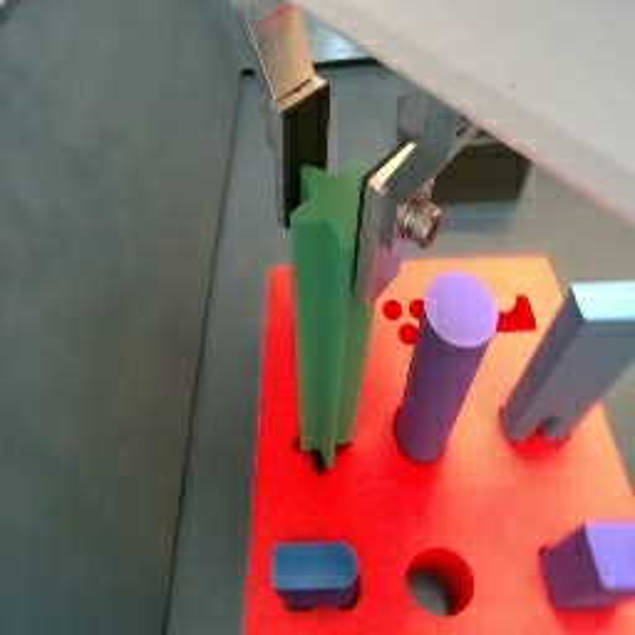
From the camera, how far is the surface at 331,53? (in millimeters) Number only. 547
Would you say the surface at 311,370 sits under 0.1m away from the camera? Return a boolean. false
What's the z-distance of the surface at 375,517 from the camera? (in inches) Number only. 9.2
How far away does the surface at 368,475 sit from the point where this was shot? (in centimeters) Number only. 24.6
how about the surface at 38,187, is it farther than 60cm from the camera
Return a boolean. false
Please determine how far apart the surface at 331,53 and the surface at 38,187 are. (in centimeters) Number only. 40.8
